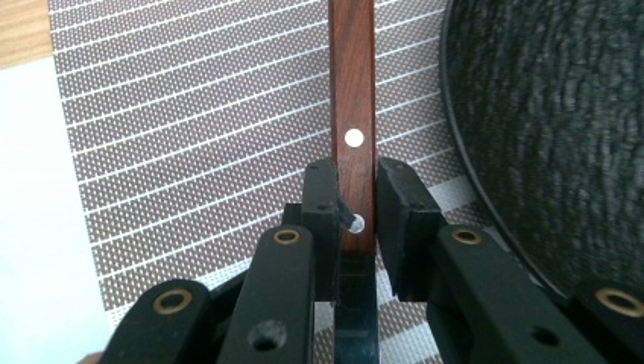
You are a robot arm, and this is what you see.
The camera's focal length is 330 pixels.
<question>Depth-wise, how much farther is the surface at (287, 58) than the surface at (91, 290)?</question>
<answer>The gap is 2.6 cm.</answer>
<question>depth from camera for the surface at (243, 258)</question>
<answer>Its depth is about 12.3 cm.</answer>
<question>Need the closer of the surface at (599, 184) and the surface at (290, 232) to the camera.</question>
<answer>The surface at (290, 232) is nearer the lens.</answer>
<question>Depth estimate for the surface at (457, 137), please.</question>
<answer>The camera is 11.2 cm from the surface at (457, 137).</answer>
